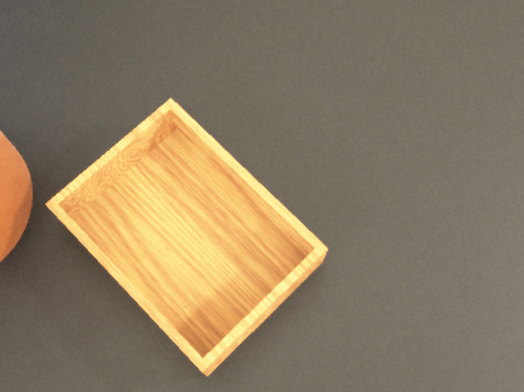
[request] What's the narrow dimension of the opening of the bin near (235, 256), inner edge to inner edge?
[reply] around 7.2 cm
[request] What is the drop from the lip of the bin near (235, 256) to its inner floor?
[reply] around 2.4 cm
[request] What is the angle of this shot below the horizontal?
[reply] around 71 deg
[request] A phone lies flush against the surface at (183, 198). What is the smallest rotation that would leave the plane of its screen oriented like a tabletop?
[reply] around 0 deg
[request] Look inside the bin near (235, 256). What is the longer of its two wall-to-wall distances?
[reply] around 10.1 cm
